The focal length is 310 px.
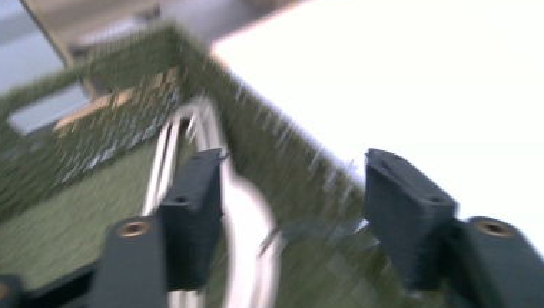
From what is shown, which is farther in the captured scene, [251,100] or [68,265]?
[68,265]

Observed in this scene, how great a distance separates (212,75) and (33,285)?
9.50 inches

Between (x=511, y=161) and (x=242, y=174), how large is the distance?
259 millimetres

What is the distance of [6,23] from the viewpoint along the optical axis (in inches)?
40.51

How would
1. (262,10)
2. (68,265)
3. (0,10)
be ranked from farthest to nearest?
(262,10), (0,10), (68,265)

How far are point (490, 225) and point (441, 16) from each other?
51.9cm

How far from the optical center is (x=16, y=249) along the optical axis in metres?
0.29

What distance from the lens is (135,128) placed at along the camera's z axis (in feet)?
1.13

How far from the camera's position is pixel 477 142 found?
0.32 metres

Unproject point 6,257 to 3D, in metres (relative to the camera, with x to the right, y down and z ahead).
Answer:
(-0.250, 0.097, 0.282)

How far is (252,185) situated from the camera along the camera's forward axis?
31.2 cm

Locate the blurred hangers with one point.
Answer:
[245,219]

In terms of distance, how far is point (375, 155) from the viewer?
0.10 meters

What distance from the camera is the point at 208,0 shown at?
2084mm

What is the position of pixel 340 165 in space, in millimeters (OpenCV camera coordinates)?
(37, 6, 174)

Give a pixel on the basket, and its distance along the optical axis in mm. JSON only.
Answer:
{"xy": [43, 155], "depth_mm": 300}

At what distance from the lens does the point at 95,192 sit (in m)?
0.32

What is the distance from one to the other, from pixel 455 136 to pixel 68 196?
411 mm
